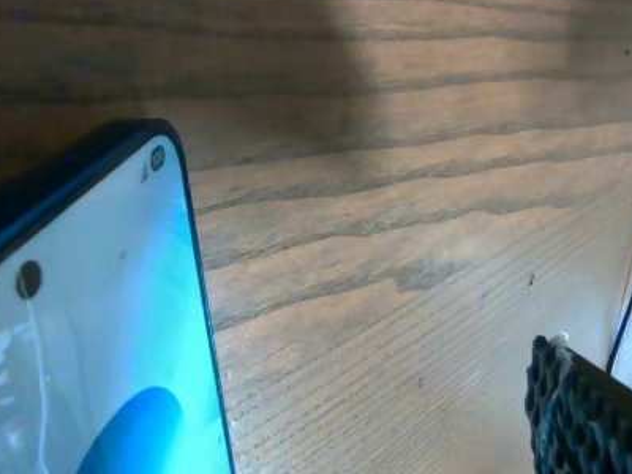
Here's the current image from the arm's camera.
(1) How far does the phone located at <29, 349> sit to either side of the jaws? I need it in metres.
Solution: That's 0.041 metres left.
